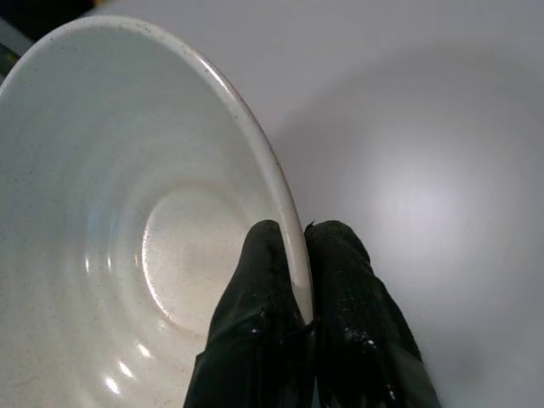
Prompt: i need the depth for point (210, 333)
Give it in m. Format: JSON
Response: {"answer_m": 0.063}

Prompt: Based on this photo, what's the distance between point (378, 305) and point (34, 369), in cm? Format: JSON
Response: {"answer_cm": 15.4}

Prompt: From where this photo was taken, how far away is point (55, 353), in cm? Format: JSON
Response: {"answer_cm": 14.9}

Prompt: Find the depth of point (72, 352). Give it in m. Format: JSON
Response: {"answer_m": 0.149}

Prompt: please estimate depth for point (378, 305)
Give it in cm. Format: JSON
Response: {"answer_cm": 6.2}

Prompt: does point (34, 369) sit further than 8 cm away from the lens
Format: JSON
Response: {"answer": true}

